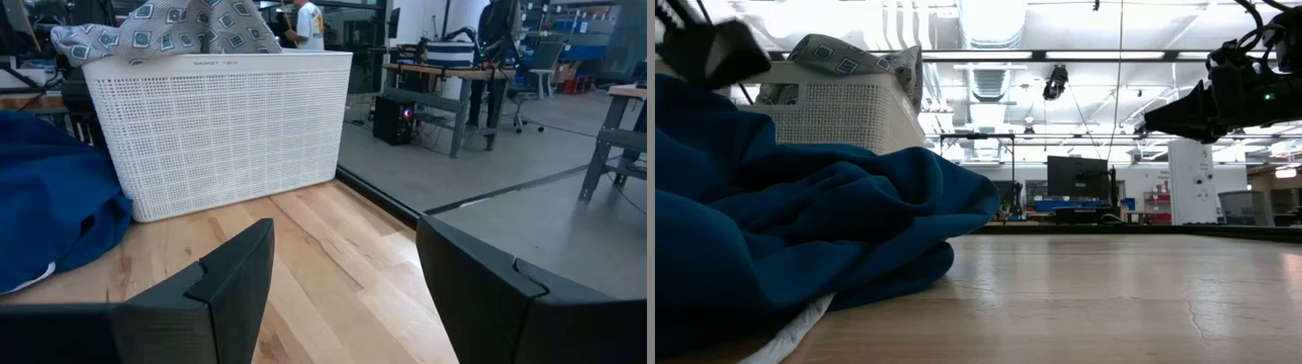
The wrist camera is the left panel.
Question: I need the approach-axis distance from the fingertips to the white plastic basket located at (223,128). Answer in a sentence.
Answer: The axial distance from the jaws to the white plastic basket located at (223,128) is 34.8 cm.

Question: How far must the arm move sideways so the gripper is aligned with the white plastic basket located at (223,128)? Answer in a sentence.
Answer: For the fingers to line up with the white plastic basket located at (223,128), the hand should shift 14.5 cm to the left.

